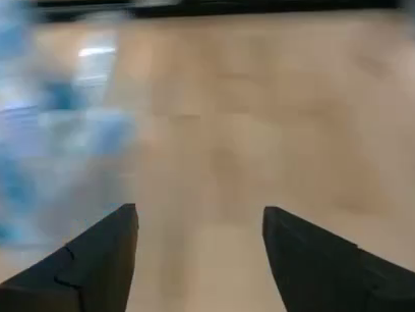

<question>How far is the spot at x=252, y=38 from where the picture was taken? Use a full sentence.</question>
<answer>The distance between the lens and the spot at x=252, y=38 is 55.1cm.</answer>
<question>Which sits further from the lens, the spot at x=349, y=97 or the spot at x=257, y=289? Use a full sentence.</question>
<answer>Of the spot at x=257, y=289 and the spot at x=349, y=97, the one with the larger depth is the spot at x=349, y=97.</answer>
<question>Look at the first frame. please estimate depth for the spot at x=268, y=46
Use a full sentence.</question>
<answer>Relative to the camera, the spot at x=268, y=46 sits at a depth of 53.2cm.</answer>
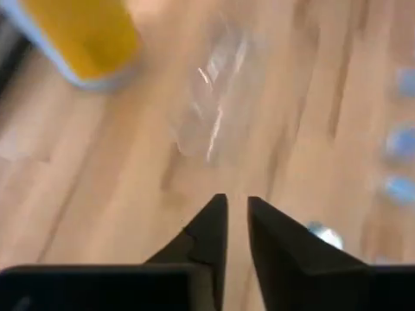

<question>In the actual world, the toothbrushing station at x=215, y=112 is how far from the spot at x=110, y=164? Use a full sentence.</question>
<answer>A straight line from the toothbrushing station at x=215, y=112 to the spot at x=110, y=164 would be 13.6cm long.</answer>
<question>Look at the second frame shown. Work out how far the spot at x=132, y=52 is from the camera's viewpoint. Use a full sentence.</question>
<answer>The z-distance from the camera to the spot at x=132, y=52 is 33.5cm.</answer>
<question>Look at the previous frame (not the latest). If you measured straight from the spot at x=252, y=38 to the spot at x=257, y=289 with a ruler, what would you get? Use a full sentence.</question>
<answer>Going straight from the spot at x=252, y=38 to the spot at x=257, y=289 covers 41.7cm.</answer>
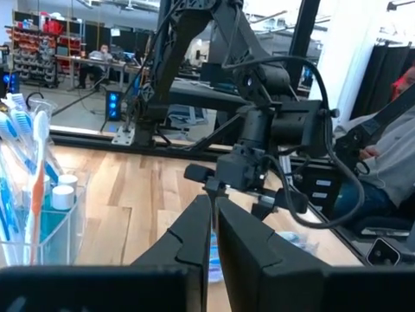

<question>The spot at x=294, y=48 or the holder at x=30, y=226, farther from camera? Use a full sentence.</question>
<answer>Of the spot at x=294, y=48 and the holder at x=30, y=226, the more distant from the viewpoint is the spot at x=294, y=48.</answer>
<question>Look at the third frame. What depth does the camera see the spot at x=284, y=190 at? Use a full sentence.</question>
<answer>The camera sees the spot at x=284, y=190 at a depth of 40.6cm.</answer>
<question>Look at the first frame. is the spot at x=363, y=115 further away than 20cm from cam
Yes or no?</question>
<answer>yes</answer>
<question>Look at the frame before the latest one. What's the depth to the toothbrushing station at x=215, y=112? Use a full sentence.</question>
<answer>The depth at the toothbrushing station at x=215, y=112 is 33.8cm.</answer>
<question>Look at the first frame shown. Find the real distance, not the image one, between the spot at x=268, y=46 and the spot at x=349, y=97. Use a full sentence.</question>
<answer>The distance separating the spot at x=268, y=46 and the spot at x=349, y=97 is roughly 16.0cm.</answer>
